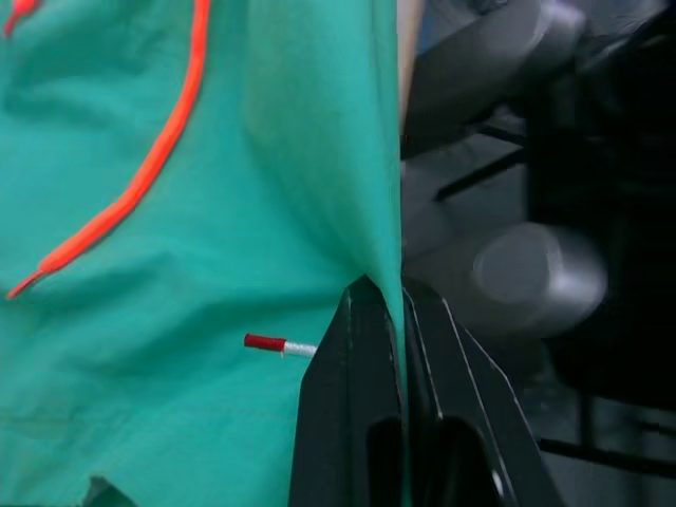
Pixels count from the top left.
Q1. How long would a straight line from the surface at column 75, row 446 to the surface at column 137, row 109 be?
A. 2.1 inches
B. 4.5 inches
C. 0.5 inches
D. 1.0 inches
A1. B

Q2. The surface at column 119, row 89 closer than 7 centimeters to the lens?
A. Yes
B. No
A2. B

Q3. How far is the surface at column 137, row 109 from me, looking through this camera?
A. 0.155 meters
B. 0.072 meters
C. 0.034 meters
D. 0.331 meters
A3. A

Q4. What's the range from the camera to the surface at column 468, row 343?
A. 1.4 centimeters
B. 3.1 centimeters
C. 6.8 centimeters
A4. C

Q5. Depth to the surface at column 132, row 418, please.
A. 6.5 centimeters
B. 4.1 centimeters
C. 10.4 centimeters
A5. C

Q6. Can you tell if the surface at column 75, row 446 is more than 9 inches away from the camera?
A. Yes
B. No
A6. B

